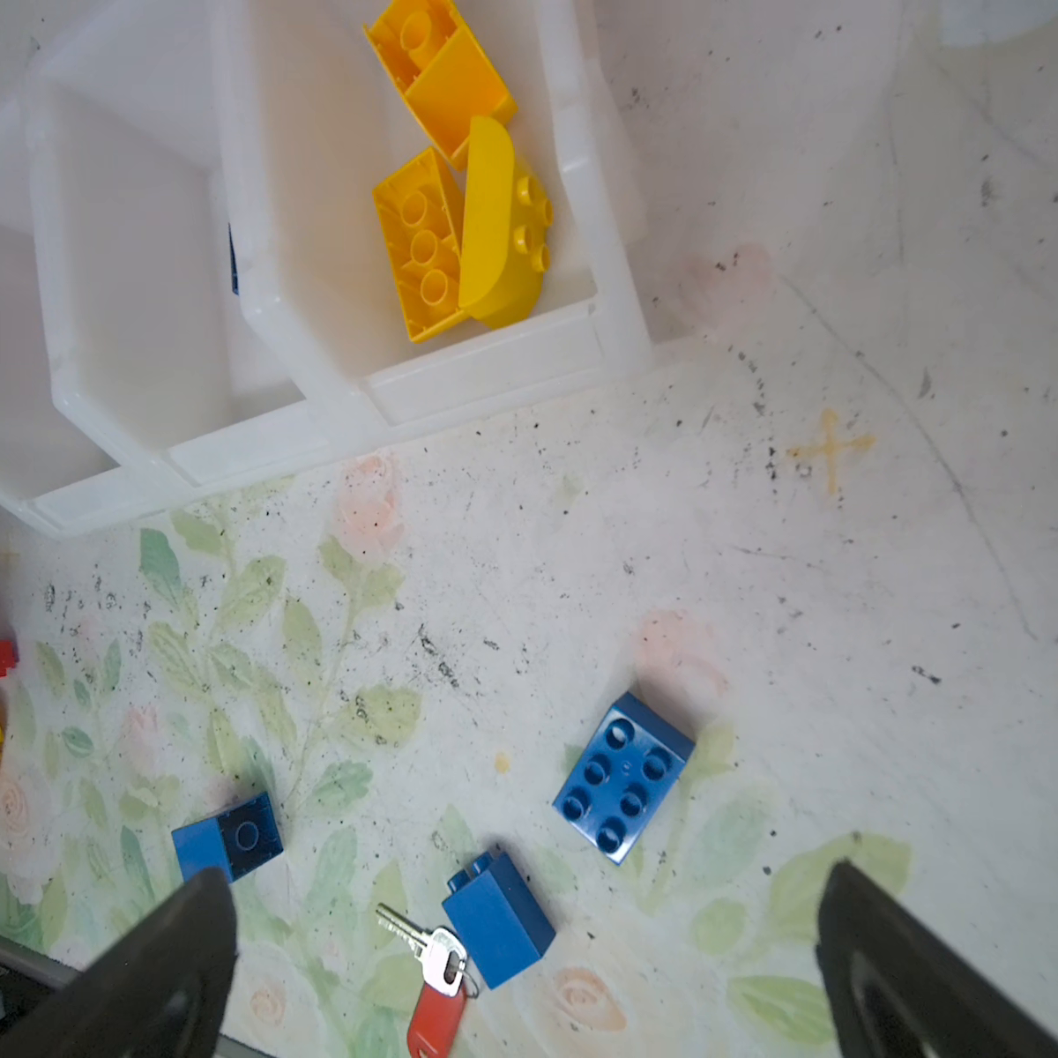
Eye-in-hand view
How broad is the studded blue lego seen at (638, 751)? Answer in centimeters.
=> Best guess: 3.1 centimeters.
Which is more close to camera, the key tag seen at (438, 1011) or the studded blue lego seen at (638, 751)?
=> The studded blue lego, I think.
